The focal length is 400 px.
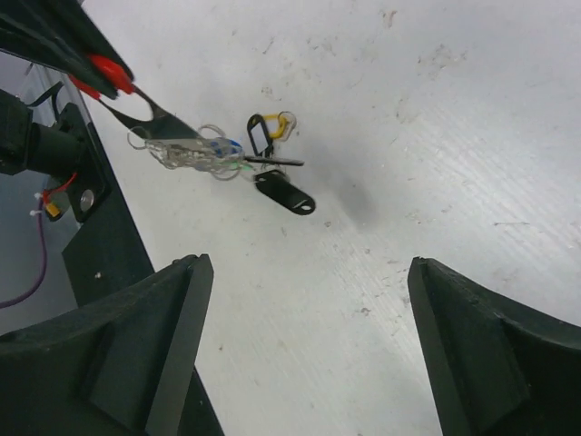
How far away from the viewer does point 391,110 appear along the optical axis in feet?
1.043

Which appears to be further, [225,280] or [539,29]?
[225,280]

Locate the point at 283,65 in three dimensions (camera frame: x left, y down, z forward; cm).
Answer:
(0.6, -15.2, 39.4)

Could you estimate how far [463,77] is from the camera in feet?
0.948

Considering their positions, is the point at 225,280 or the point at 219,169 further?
the point at 225,280

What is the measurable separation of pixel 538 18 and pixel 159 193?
400 mm

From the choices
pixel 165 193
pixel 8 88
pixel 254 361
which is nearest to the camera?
pixel 254 361

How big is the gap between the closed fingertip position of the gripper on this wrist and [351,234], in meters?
0.174

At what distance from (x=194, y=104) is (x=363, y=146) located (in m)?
0.229

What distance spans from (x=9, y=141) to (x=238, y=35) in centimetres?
29.3

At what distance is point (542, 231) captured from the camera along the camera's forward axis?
0.793 feet

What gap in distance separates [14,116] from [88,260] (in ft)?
0.626

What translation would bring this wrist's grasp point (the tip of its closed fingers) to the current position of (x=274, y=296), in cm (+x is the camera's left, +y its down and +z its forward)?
(2.1, 5.1, 20.1)

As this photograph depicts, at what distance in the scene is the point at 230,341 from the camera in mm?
368

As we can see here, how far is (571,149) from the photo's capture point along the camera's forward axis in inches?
9.47

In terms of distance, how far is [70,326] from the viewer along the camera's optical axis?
8.4 cm

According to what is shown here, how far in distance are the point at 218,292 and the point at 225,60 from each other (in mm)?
254

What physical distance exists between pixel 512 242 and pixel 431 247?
0.053m

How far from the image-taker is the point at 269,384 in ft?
1.105

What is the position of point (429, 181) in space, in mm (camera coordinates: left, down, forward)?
(-105, -28, 289)

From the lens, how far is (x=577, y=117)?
24.1 cm

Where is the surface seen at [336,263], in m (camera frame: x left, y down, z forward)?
(-0.038, 0.038, 0.321)

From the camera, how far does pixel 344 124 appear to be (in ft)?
1.119

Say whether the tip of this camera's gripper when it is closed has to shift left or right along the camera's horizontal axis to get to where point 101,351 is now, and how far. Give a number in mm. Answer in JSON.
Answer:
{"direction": "left", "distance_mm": 44}

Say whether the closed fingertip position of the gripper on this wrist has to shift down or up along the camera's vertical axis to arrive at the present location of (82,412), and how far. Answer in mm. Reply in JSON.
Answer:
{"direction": "down", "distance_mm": 17}

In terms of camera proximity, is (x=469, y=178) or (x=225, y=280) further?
(x=225, y=280)

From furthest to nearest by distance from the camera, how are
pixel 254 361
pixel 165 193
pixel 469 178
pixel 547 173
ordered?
pixel 165 193, pixel 254 361, pixel 469 178, pixel 547 173
